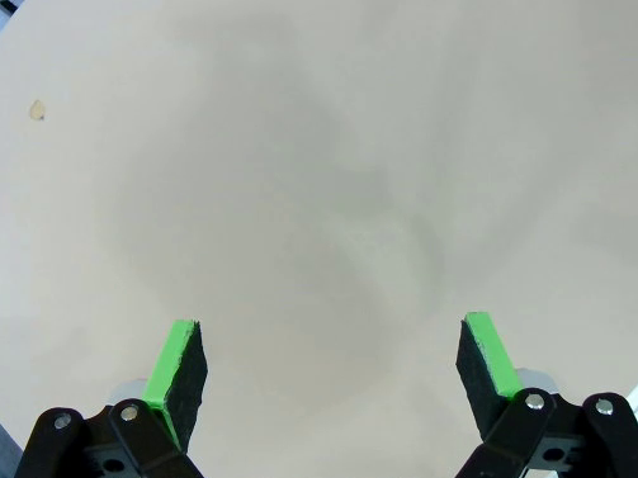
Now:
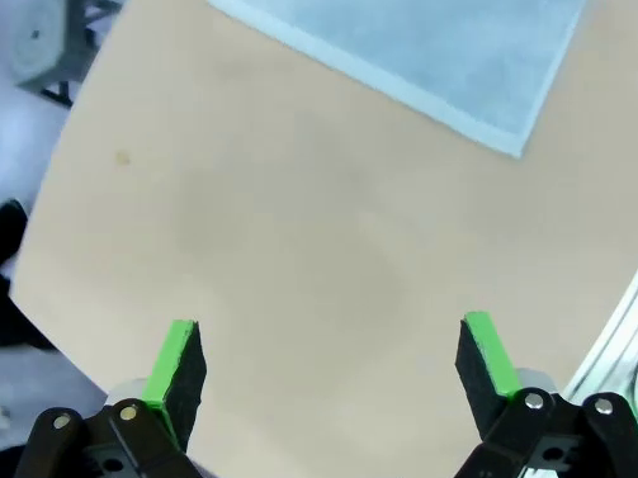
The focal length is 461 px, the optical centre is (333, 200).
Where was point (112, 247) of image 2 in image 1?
[1, 221]
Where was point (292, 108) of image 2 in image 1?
[262, 109]
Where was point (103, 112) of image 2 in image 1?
[30, 47]
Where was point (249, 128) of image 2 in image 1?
[199, 119]
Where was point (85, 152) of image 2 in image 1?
out of view
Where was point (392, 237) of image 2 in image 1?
[349, 311]
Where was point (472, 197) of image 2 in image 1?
[462, 286]
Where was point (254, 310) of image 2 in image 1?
[153, 351]
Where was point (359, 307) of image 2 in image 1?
[286, 384]
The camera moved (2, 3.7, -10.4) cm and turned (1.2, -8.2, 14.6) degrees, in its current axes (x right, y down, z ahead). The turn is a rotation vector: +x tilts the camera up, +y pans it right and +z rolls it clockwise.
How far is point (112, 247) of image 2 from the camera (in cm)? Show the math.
Match in image 1: (1, 221)
Lens distortion: too large to triangulate
Depth by eye: about 45.5 cm
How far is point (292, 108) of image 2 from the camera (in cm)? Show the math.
Match in image 1: (262, 109)
Lens distortion: small
Corrected for the turn = (262, 109) rotated by (-1.2, 8.2, -14.6) degrees = (309, 132)
Disparity in y = 132 - 108 = 24 px
Pixels from centre = 132 - 200 = -68 px
Depth = (focal length * move down - pixels from centre * move ahead) / disparity = (461 * 3.7 - (-68) * (-10.4)) / 24 = (1705.7 - 707.2) / 24 = 998.5 / 24 = 41.6 cm
